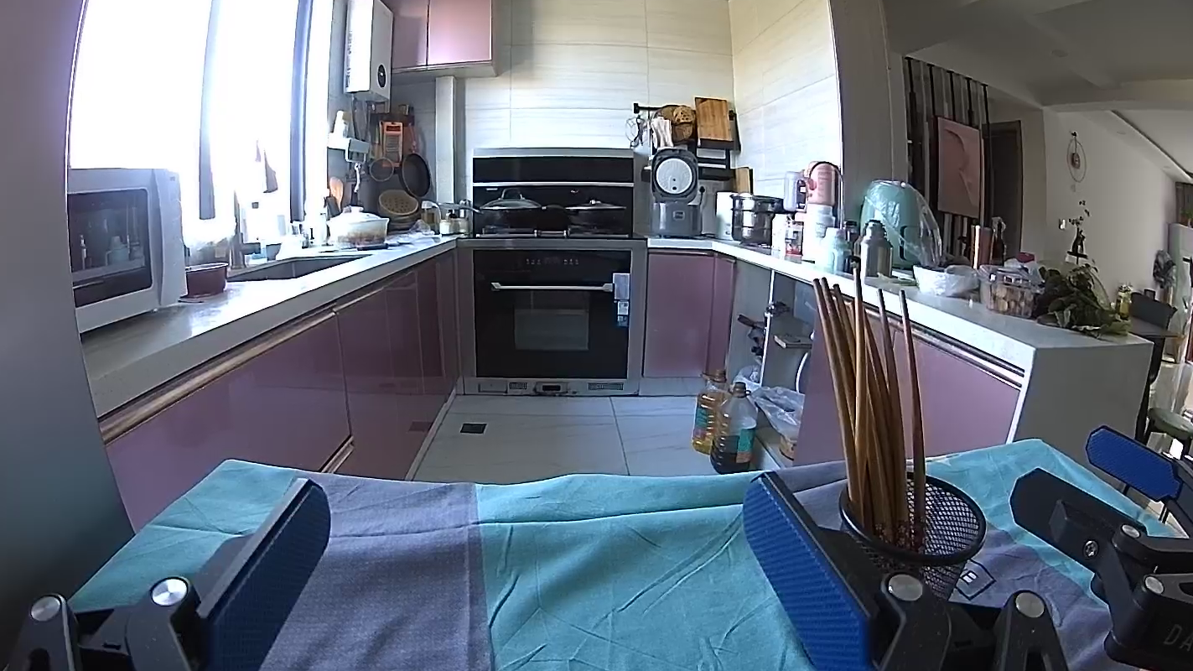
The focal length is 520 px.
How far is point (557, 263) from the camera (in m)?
2.46
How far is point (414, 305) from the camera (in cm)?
179.4
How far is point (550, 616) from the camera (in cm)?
27.6
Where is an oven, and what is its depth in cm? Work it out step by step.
Position in the image: (553, 314)
Edge pixels: (464, 315), (643, 315)
Apparent span = 643 - 464 = 179 px
Real span ≈ 87.7 cm
Distance = focal length × real span / apparent span = 520 × 87.7 / 179 = 254.8 cm
